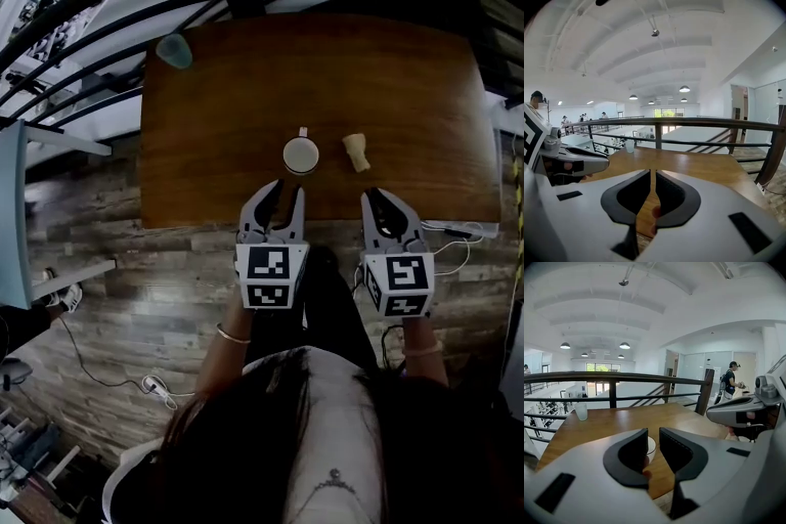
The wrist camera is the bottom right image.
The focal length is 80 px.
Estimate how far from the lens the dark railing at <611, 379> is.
Approx. 0.565 m
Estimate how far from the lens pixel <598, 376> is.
Approx. 0.505 m
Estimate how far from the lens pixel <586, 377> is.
Approx. 0.463 m
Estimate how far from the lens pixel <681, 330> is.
Approx. 1.765 m
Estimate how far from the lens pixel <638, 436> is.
Approx. 0.077 m
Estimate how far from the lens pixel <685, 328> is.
Approx. 1.626 m
